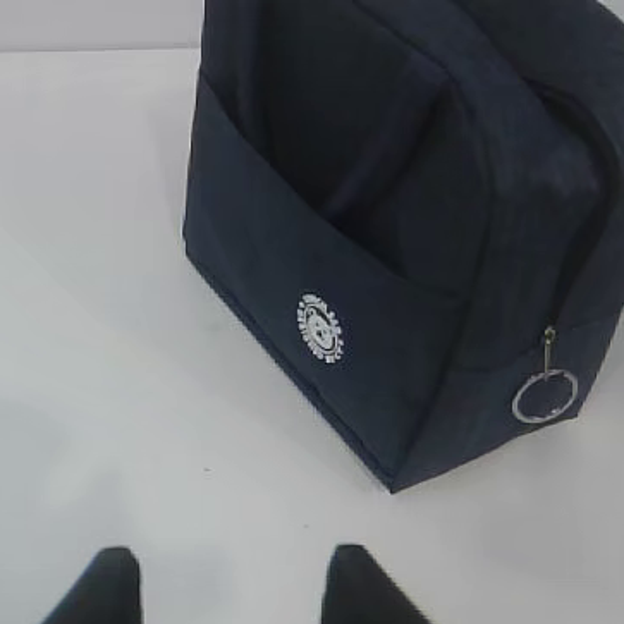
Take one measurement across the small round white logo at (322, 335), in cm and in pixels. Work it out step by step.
Actual size ≈ 3.4 cm
Opposite edges: (306, 294), (333, 361)
Size in the image = √((333 - 306)² + (361 - 294)²) = 72 px
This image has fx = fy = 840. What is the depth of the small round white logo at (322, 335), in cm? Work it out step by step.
Distance = focal length · actual size / size in the image = 840 · 3.4 / 72 = 39.7 cm
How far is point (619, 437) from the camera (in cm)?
42.6
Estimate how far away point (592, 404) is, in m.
0.439
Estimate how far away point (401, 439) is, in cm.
37.3
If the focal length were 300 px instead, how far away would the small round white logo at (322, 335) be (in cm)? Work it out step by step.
Distance = focal length · actual size / size in the image = 300 · 3.4 / 72 = 14.2 cm
